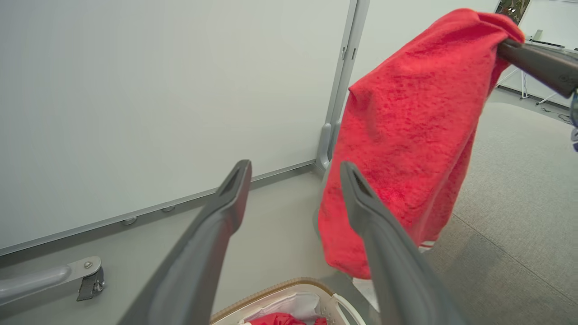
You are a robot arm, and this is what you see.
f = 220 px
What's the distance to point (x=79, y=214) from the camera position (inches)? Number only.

20.4

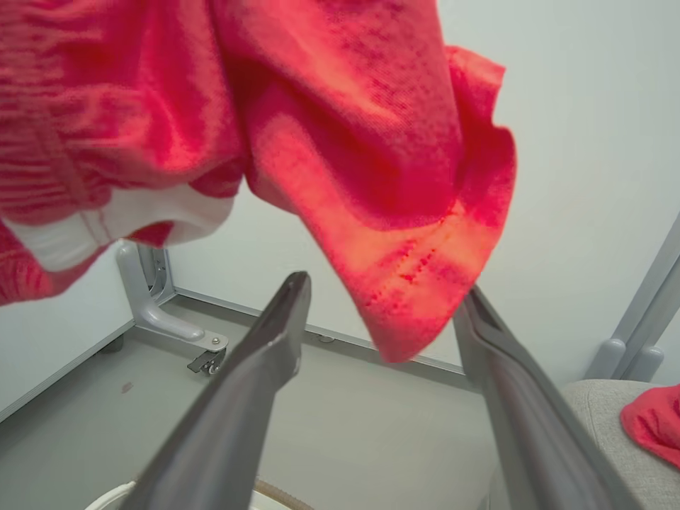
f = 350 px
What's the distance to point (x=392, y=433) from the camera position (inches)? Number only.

25.8

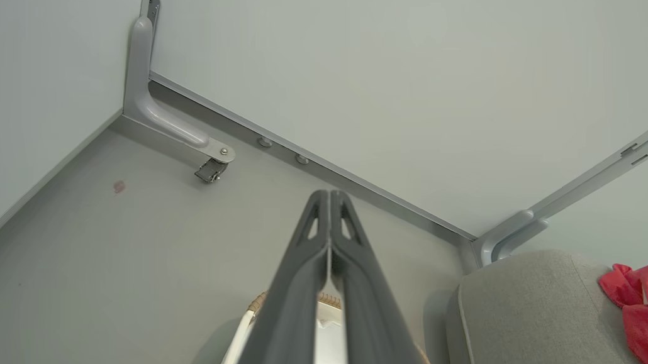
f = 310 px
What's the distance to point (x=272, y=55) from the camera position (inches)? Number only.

23.0

